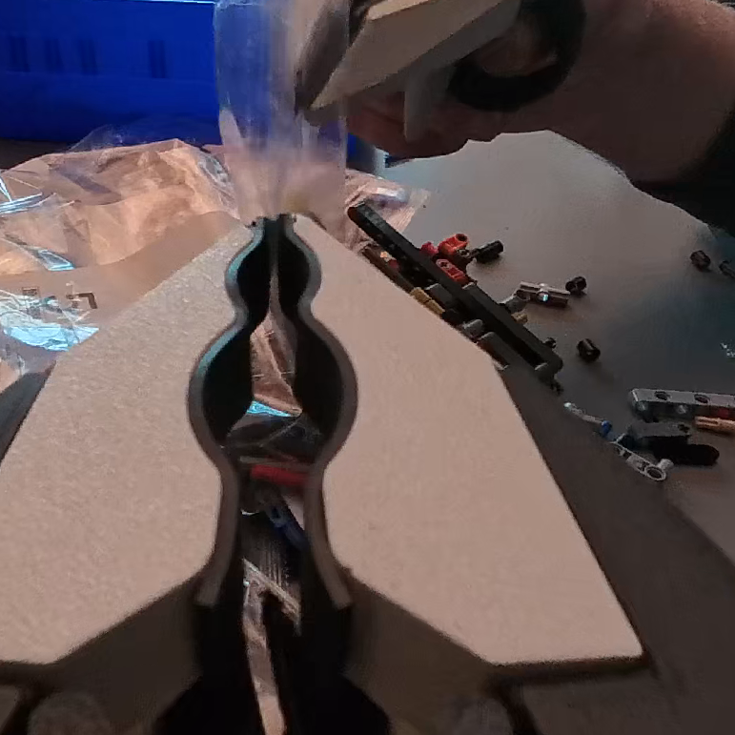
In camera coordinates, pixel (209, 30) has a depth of 45 cm.
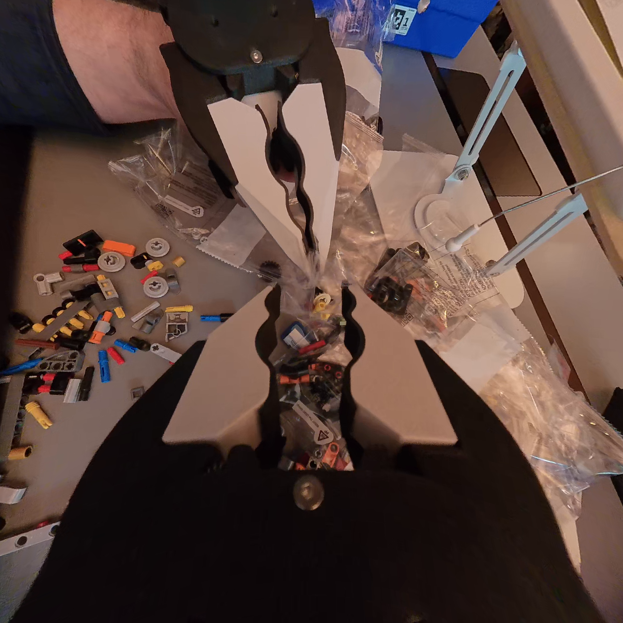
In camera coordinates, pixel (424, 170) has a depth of 34 cm.
